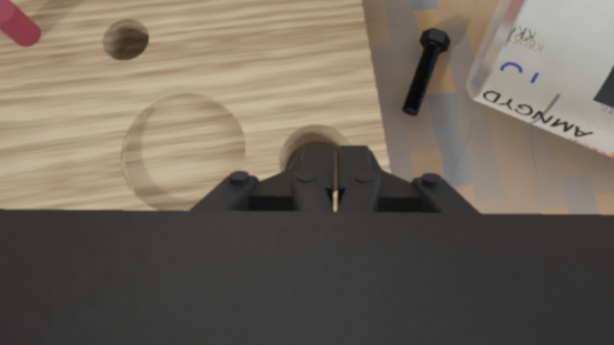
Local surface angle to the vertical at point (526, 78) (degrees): 30 deg
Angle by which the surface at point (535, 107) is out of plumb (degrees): 10 deg
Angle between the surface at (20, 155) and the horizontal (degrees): 0 deg
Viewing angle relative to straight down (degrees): 13 deg
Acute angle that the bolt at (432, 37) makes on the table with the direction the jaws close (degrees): 70 deg
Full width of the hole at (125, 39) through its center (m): 0.02m
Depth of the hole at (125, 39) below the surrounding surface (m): 0.02m
